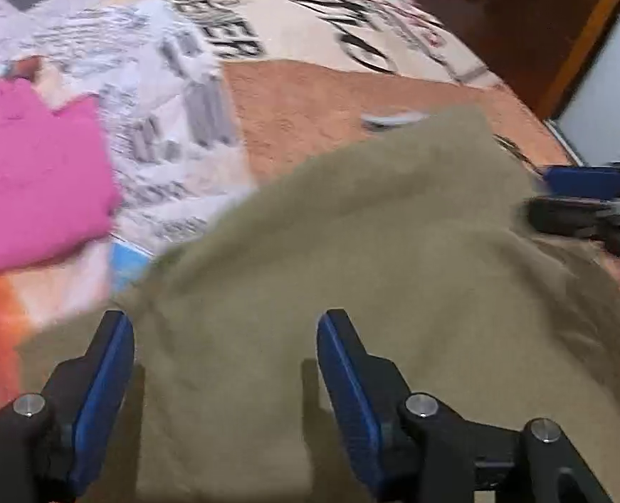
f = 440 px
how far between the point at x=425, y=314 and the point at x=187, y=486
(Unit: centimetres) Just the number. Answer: 11.8
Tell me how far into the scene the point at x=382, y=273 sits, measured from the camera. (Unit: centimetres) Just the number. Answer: 20.1
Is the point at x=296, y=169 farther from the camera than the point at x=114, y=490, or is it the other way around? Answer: point at x=296, y=169
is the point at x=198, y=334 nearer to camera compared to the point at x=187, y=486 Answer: no
